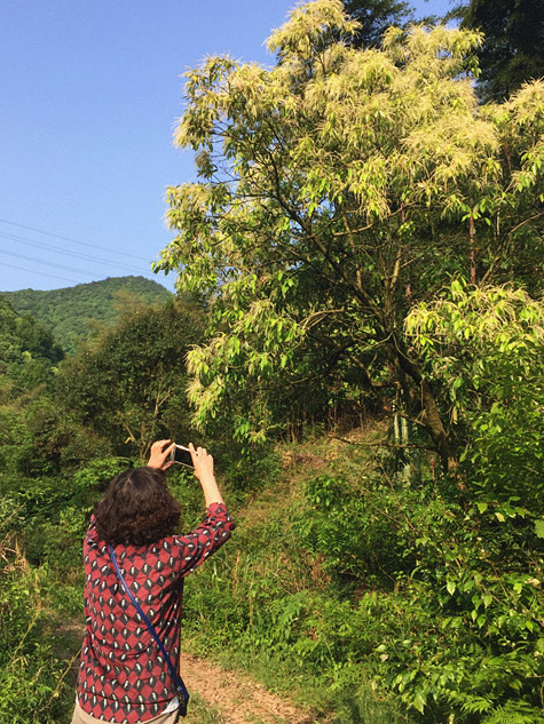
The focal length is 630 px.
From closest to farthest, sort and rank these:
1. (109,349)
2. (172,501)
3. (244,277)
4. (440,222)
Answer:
1. (172,501)
2. (244,277)
3. (440,222)
4. (109,349)

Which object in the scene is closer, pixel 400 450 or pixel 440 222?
pixel 400 450

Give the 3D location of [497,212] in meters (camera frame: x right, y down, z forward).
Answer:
(2.51, -1.66, 7.17)

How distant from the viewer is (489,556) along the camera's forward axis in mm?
3556

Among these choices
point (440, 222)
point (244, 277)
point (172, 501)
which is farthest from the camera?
point (440, 222)

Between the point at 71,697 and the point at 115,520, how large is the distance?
281 centimetres

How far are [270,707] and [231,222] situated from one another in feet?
13.0

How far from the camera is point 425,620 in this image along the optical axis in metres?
3.92

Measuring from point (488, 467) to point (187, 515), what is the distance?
7834mm

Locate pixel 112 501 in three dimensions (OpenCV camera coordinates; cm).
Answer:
(-52, 45, 203)

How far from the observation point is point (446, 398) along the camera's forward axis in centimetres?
554

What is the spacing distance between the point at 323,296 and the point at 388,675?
3.35 m

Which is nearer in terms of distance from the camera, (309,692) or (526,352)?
(526,352)

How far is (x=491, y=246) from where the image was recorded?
7480 millimetres

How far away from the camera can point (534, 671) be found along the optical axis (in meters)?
2.94

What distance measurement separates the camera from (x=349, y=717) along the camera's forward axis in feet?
14.1

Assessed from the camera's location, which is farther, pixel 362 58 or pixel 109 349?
pixel 109 349

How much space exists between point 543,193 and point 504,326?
317 cm

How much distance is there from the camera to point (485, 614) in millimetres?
3228

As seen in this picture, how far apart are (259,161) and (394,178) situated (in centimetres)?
115

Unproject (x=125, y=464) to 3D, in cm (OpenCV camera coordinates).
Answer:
(-299, 210, 1280)

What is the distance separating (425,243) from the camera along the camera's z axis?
655 cm

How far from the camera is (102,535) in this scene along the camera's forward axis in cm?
206
